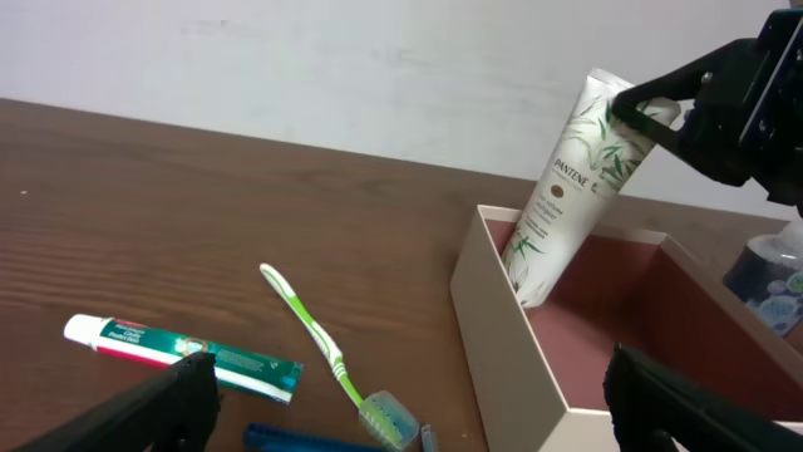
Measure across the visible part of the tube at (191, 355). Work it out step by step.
Real size ~ 14.7 cm
Edge pixels: (67, 321), (295, 384)
Apparent size = sqrt((295 - 67)**2 + (384 - 321)**2) = 237 px
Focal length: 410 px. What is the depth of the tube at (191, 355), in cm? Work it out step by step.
Depth = focal length * real size / apparent size = 410 * 14.7 / 237 = 25.4 cm
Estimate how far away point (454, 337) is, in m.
0.34
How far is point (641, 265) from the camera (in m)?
0.39
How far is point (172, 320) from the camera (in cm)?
29.3
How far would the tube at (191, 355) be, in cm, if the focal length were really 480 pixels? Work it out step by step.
Depth = focal length * real size / apparent size = 480 * 14.7 / 237 = 29.8 cm
